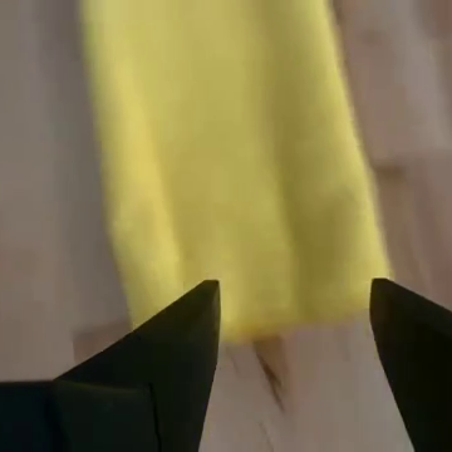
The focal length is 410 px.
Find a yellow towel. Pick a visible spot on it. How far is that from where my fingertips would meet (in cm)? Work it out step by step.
Where the fingertips would meet: pixel (300, 297), depth: about 10.9 cm
Yellow towel: pixel (237, 183), depth: about 16.6 cm
Forward = object depth - fingertip depth = 16.6 - 10.9 = 5.7 cm
Right of the fingertips: about -2.0 cm
Down from the fingertips: about -3.6 cm
Straight-line distance = sqrt(forward^2 + right^2 + down^2) = sqrt(5.7^2 + (-2.0)^2 + (-3.6)^2) = 7.0 cm
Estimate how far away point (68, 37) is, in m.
0.186
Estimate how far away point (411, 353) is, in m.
0.083
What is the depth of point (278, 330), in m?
0.167
